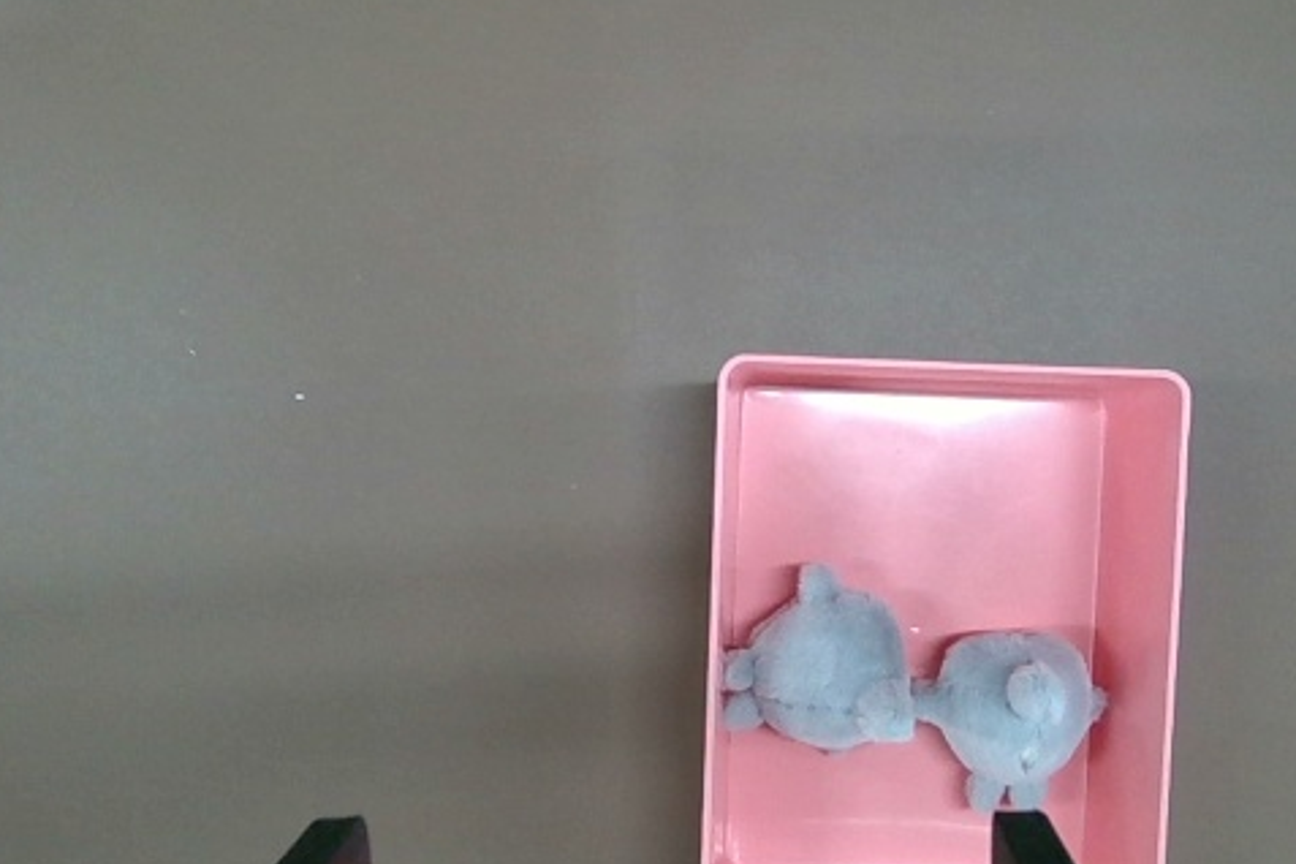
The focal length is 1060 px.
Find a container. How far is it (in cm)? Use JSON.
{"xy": [995, 498], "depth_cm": 63.4}
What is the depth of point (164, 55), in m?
0.628
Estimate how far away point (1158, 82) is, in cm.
62.3
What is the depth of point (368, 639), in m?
0.640
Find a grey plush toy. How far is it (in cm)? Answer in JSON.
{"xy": [819, 675], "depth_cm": 57.5}
